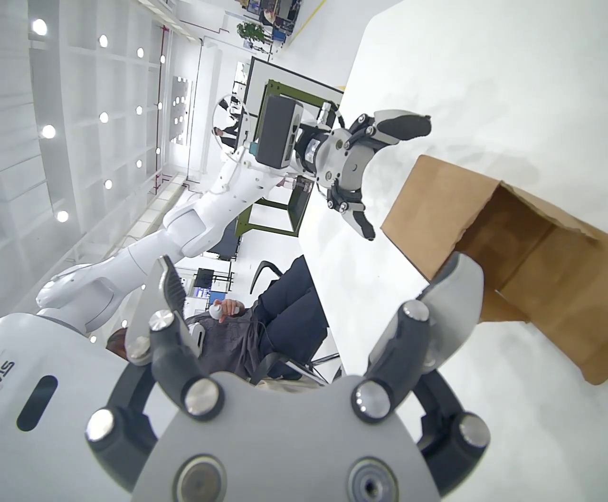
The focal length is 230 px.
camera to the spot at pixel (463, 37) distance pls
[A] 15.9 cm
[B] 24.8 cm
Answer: B
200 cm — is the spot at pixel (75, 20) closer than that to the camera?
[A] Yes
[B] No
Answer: B
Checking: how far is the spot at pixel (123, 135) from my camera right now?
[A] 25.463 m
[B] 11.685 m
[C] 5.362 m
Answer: C
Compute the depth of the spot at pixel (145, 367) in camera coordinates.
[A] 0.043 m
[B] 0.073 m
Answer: B
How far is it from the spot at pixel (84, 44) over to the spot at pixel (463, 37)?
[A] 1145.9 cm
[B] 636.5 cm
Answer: B
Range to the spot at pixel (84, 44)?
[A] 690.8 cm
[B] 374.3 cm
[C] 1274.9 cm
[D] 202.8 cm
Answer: B
